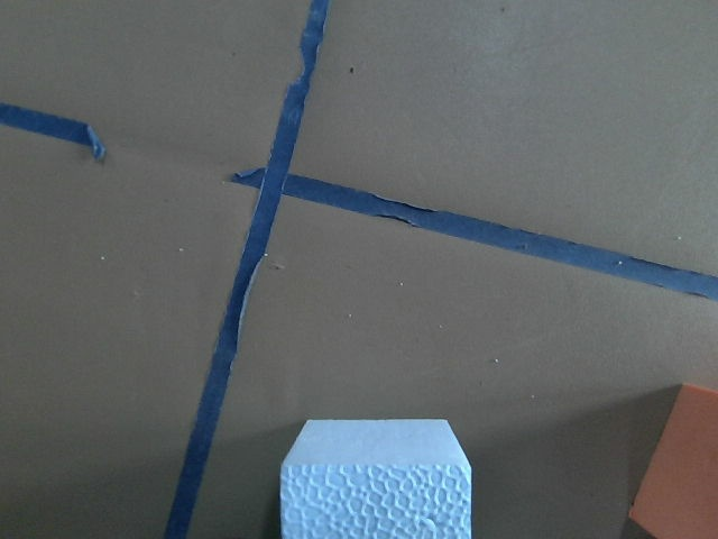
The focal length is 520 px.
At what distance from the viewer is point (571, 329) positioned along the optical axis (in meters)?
0.218

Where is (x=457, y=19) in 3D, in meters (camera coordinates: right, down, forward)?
(0.043, -0.109, 0.228)

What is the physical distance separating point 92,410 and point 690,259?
263 mm

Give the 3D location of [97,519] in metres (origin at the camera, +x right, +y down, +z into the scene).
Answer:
(-0.112, 0.107, 0.219)

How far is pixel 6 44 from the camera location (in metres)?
0.235

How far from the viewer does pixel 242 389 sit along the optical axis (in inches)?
8.71

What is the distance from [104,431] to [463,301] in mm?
163

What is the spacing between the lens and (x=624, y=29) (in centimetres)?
22.6

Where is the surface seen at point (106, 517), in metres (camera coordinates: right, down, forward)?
(-0.108, 0.106, 0.220)

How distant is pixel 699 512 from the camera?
172 mm

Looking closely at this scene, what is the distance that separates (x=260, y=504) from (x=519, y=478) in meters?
0.108

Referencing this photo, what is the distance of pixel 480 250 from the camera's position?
0.728ft

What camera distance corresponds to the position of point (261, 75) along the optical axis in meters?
0.230

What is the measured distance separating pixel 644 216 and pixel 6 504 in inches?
11.81

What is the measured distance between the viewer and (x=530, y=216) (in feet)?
0.729

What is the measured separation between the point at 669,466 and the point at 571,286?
7.7cm

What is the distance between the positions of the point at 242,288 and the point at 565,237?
14.0 cm

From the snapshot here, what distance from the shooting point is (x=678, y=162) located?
0.222 meters
